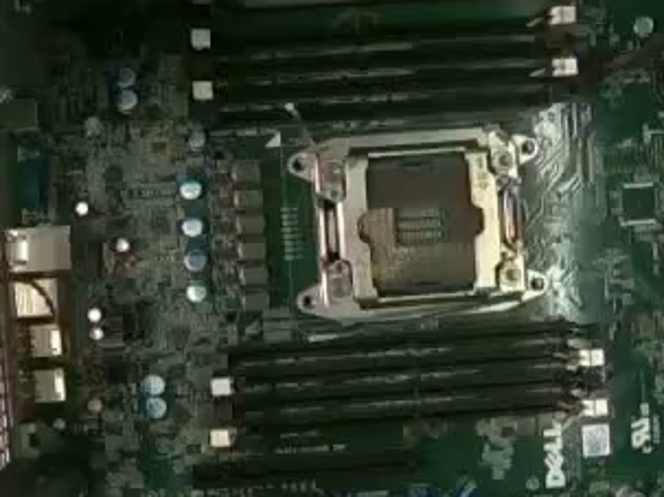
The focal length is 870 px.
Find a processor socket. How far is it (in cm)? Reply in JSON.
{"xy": [417, 209], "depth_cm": 35.3}
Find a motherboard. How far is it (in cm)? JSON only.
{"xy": [404, 274], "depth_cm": 35.3}
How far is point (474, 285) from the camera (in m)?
0.353
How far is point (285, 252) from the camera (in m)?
0.355
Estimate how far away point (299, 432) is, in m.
0.356
